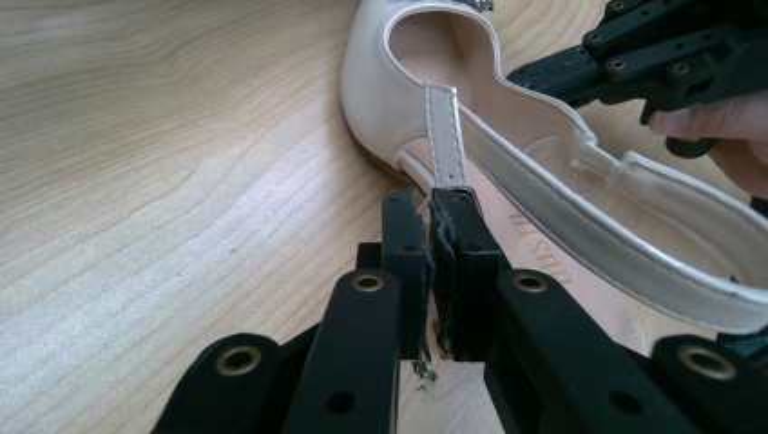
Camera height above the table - 0.151 meters.
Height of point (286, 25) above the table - 0.000 meters.
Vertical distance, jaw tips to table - 0.060 meters.
